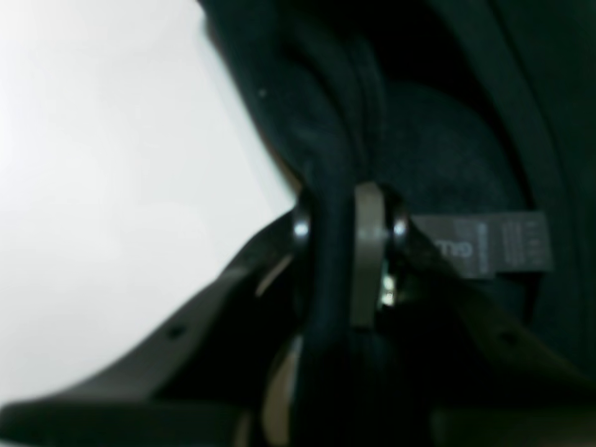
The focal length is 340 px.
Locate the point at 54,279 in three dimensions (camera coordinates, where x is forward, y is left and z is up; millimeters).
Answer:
(100, 65, -15)

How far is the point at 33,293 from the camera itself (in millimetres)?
98

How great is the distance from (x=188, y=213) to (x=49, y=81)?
5.3cm

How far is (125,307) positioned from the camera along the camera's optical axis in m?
0.103

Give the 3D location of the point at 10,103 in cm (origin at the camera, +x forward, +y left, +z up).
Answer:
(10.3, 7.9, 3.3)

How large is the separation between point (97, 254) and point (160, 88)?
0.056m

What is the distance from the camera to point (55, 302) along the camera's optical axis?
0.325ft

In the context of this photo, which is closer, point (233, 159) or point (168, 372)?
point (168, 372)

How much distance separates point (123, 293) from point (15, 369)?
1.17 inches

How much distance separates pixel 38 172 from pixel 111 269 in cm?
3.3

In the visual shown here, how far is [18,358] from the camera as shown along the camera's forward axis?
0.095 metres

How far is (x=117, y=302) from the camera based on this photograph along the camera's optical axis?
10.3 cm

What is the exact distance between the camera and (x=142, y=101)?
0.373 feet

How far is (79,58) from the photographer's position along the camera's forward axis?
0.361 feet

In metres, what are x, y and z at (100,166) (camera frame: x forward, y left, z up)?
(0.107, 0.057, 0.017)

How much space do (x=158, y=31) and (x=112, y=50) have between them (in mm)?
16

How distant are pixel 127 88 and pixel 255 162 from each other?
4.4 centimetres

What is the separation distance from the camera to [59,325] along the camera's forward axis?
9.9 cm

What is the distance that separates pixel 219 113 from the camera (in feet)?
0.394

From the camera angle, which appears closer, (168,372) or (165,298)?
(168,372)
